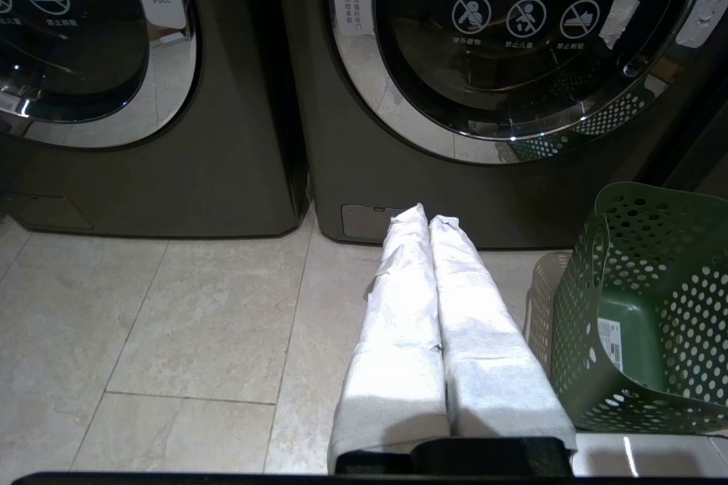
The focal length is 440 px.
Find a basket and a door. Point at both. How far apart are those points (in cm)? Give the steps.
Basket: at (683, 310), depth ≈ 85.5 cm
Door: at (515, 67), depth ≈ 67.8 cm
Gap across the image ≈ 56.1 cm
Depth gap = 85.5 - 67.8 = 17.7 cm
Straight-line distance = √(gap across the image² + depth gap²) = √(56.1² + 17.7²) = 58.8 cm
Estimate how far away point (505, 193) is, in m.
0.891
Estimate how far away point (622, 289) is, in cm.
96.8
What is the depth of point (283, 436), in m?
0.831
